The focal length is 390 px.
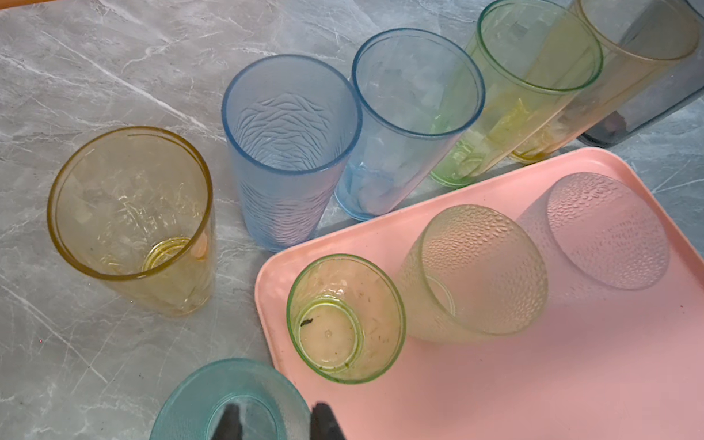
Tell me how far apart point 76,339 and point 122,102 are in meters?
0.218

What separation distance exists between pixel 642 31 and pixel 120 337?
46.3 cm

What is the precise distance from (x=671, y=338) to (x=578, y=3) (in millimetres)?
265

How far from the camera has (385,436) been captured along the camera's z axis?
11.63 inches

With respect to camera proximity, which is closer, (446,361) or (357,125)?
(357,125)

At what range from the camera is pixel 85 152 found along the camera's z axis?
0.616 feet

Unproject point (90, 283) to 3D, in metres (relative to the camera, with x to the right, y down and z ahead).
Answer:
(-0.215, 0.049, 0.285)

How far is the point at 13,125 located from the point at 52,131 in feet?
0.127

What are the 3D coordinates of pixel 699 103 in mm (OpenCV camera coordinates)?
(380, -124, 513)

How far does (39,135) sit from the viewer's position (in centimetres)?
32.2

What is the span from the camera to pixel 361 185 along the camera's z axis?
0.301 m

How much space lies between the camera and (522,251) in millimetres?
264

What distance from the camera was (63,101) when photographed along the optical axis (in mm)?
340

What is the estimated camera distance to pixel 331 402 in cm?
29.5

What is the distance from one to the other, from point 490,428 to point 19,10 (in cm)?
60.3

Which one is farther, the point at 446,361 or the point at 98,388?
the point at 446,361

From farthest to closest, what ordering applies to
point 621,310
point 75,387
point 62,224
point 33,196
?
1. point 621,310
2. point 33,196
3. point 75,387
4. point 62,224

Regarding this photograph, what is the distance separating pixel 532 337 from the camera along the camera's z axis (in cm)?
35.2

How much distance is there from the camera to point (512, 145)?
1.081ft

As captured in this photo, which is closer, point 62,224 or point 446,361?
point 62,224

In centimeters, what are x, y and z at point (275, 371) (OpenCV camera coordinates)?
(-3.9, 7.0, 18.9)

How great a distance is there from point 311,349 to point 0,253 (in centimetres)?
26.9

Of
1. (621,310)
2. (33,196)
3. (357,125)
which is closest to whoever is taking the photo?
(357,125)
